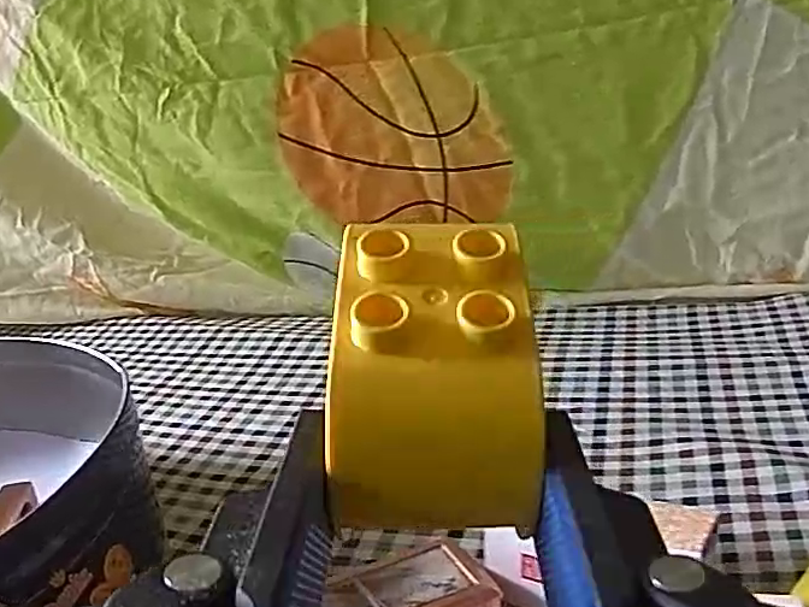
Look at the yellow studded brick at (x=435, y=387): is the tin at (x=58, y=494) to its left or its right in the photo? Left
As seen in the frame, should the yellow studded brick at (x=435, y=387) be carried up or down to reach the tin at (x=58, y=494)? Down
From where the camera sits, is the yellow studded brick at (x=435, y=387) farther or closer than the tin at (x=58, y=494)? Closer
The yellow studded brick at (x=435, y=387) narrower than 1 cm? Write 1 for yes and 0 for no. 0
